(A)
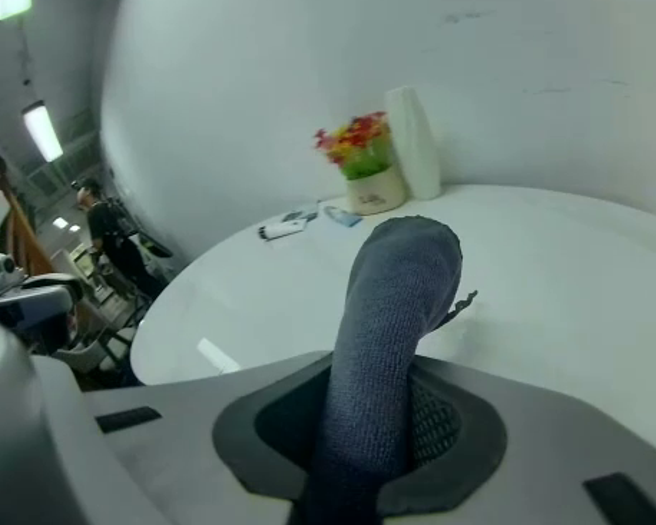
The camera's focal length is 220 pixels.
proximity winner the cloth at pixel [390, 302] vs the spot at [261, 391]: The spot at [261, 391]
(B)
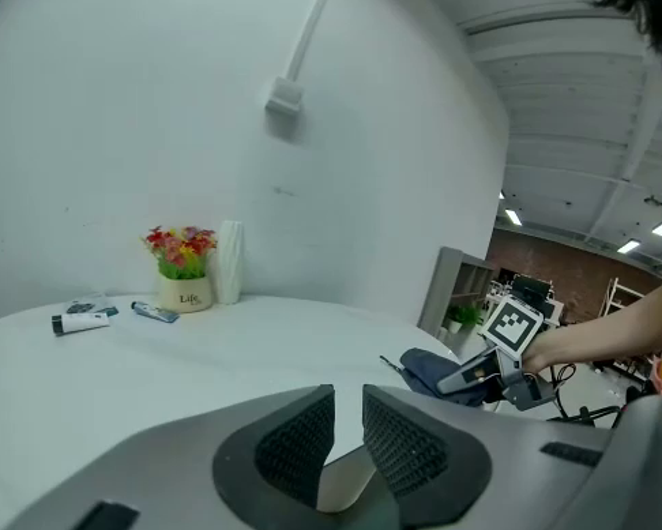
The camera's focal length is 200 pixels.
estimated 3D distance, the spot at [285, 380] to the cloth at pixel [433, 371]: 0.256 m
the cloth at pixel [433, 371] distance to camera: 0.306 m
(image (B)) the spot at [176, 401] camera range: 0.205 m
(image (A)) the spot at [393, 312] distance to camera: 0.088 m
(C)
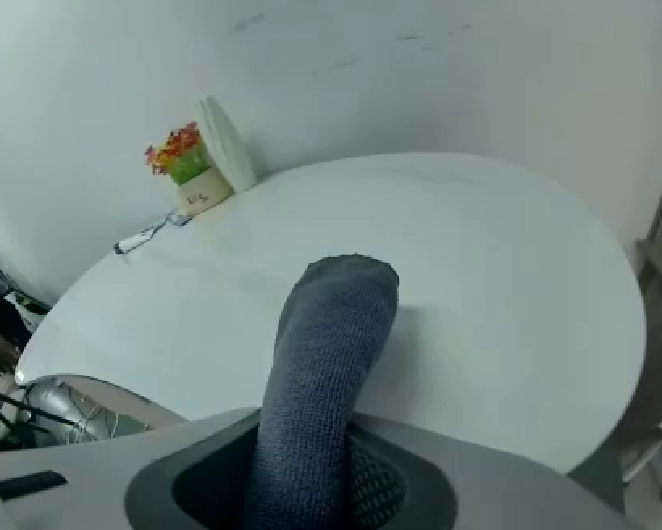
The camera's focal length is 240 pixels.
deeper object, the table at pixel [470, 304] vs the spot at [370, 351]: The table at pixel [470, 304]
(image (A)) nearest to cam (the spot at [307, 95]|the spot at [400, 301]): The spot at [400, 301]
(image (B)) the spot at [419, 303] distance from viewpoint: 1.160 m
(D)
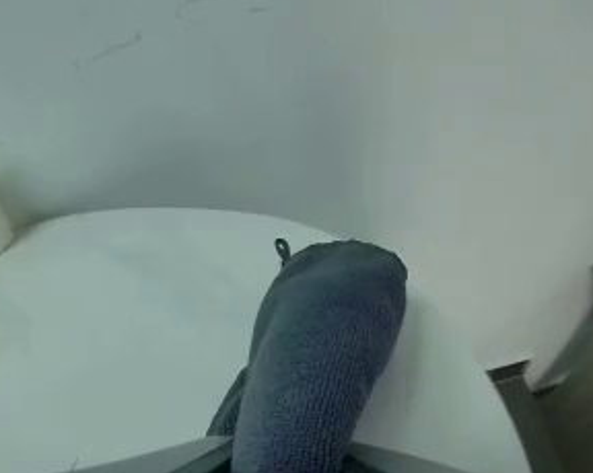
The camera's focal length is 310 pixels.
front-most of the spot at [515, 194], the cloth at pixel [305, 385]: The cloth at pixel [305, 385]
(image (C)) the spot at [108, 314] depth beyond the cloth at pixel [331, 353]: 0.196 m
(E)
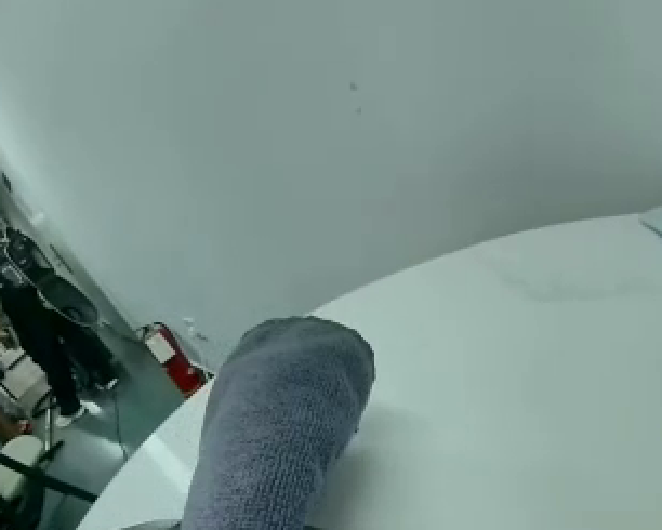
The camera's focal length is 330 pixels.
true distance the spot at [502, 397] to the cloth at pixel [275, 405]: 0.122 m
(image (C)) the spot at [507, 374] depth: 0.100 m
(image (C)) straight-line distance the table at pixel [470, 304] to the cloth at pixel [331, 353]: 0.097 m
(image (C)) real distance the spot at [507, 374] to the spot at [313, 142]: 0.528 m
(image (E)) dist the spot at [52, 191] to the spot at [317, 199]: 1.619 m
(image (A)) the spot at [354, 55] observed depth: 0.325 m
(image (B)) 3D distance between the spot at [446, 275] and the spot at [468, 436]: 1.209 m
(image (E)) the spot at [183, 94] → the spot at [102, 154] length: 0.487 m
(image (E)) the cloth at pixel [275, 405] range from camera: 0.091 m
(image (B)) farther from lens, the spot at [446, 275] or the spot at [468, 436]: The spot at [446, 275]
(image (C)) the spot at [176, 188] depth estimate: 0.501 m
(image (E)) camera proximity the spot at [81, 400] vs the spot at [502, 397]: The spot at [502, 397]
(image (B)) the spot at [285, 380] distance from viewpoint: 0.294 m
